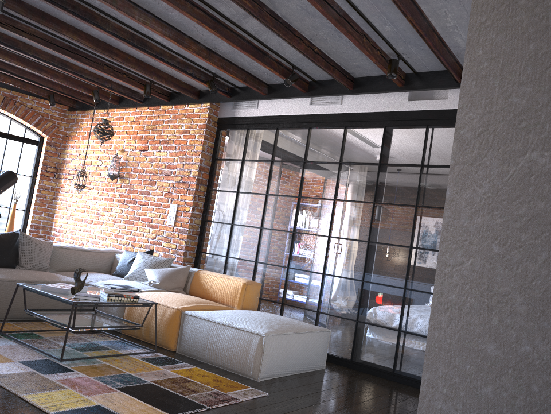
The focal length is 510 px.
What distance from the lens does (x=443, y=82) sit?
4.39 metres

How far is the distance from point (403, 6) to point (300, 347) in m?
2.63

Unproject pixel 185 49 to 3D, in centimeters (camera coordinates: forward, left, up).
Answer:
(455, 80, 140)

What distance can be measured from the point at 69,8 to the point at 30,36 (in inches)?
41.6

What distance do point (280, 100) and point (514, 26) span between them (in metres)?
5.14

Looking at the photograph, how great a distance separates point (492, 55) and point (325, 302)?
4.49 metres

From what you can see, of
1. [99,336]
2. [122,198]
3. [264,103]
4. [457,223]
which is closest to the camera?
[457,223]

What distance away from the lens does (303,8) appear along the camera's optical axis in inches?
146

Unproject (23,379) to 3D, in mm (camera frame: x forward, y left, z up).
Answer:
(2901, 1445, -991)

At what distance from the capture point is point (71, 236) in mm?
7236

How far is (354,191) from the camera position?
4997 mm

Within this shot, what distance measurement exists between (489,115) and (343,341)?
441cm

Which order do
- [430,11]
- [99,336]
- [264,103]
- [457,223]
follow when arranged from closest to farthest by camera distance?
[457,223]
[430,11]
[99,336]
[264,103]

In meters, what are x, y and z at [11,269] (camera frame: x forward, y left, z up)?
(4.82, 2.51, -0.59)

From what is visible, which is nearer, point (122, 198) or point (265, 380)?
point (265, 380)

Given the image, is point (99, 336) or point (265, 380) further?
point (99, 336)

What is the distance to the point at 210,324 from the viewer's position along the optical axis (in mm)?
4052

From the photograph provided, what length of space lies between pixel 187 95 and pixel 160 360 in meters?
3.28

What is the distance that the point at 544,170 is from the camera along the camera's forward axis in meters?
0.59

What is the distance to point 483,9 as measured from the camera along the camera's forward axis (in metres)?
0.66

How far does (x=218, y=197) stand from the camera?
6.01 metres

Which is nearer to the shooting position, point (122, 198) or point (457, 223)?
point (457, 223)

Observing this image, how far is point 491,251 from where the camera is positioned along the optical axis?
1.98ft
